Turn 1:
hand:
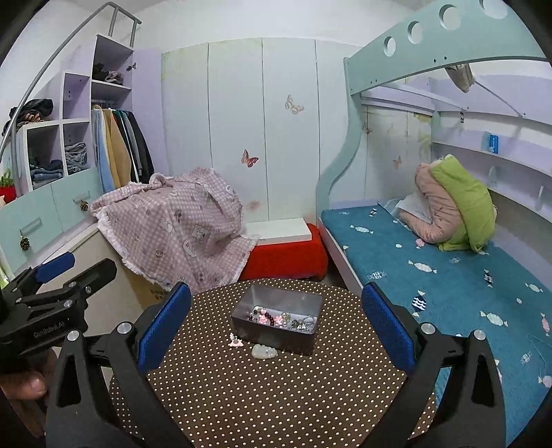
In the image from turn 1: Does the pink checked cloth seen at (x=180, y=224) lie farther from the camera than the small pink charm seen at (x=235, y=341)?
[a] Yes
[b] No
a
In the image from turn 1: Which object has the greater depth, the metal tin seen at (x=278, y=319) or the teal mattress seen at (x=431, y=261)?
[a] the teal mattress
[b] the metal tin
a
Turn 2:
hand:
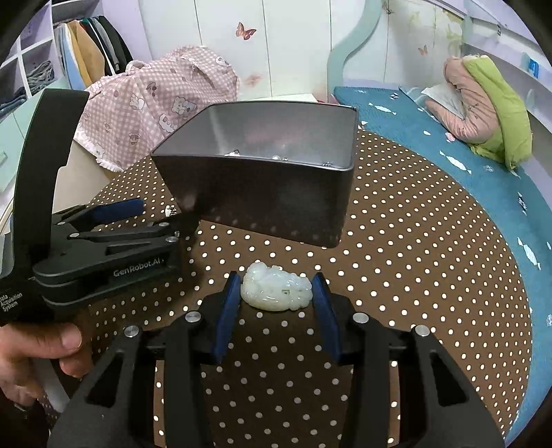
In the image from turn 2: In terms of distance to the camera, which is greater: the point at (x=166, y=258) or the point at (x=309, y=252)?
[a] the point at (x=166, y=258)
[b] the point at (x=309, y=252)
b
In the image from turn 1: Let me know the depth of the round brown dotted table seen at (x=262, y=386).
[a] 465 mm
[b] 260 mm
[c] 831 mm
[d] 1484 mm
b
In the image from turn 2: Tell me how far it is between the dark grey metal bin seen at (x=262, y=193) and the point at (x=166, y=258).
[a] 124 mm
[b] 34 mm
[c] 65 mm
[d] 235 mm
c
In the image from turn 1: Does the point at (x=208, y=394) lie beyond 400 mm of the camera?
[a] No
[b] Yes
a
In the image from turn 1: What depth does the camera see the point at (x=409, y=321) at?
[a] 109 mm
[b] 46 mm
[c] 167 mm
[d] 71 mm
d
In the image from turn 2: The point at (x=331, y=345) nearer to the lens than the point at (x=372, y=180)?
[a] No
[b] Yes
b
